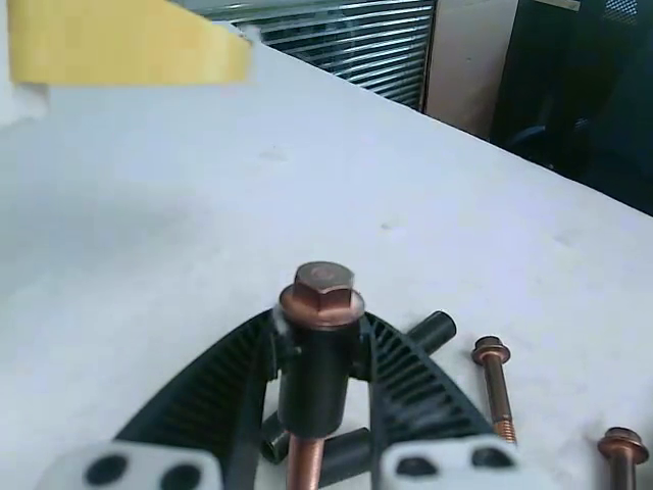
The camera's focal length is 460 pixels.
which one closer to camera, the bolt near (323, 291) or the surface at (181, 198)? the bolt near (323, 291)
The surface at (247, 424) vs the black sleeve near (314, 383): is the first one nearer the camera? Answer yes or no. yes
So how far is the surface at (600, 174) from the bolt near (323, 291)? ~604 millimeters
how far is it the black sleeve near (314, 383) to the surface at (64, 226) ~341 millimeters
What's the camera depth reading for the surface at (216, 296)? ~324 millimeters
camera to the surface at (64, 226) distance pls ~380 millimeters
Compute the norm of the vector from the surface at (568, 428) to the surface at (181, 198). ~352 millimeters
How far are the surface at (216, 296) and the surface at (247, 424) from each other? ~241 millimeters
